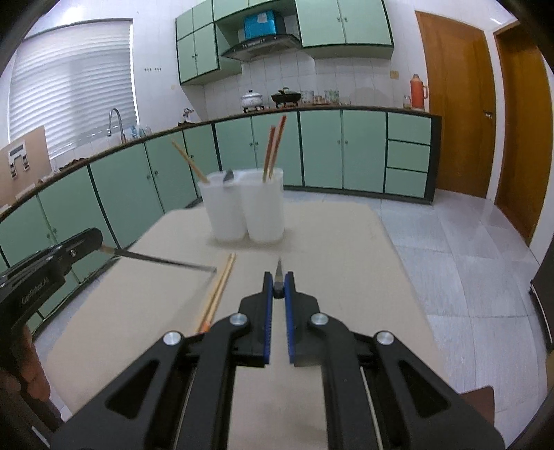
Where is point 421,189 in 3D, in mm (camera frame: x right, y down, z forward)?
(1202, -316, 1467)

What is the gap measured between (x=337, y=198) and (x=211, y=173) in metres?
1.288

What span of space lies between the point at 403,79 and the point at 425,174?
3.339 ft

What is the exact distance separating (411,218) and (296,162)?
3.594ft

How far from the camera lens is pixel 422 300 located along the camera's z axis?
76.6 cm

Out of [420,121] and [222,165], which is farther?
[222,165]

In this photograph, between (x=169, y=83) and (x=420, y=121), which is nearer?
(x=420, y=121)

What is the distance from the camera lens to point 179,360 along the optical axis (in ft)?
0.177

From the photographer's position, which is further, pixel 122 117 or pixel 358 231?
pixel 122 117

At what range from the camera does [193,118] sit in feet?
7.429

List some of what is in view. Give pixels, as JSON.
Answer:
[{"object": "long rod", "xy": [163, 261]}]

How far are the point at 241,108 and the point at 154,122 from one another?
3.488ft

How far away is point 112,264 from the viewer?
1211 mm

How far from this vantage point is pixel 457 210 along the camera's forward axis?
4.556ft

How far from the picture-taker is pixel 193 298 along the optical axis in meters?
0.287

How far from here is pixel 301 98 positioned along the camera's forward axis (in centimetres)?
178.1

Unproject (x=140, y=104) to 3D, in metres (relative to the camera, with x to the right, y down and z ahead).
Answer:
(-1.437, -1.273, 1.584)

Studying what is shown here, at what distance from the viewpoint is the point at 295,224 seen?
0.447m
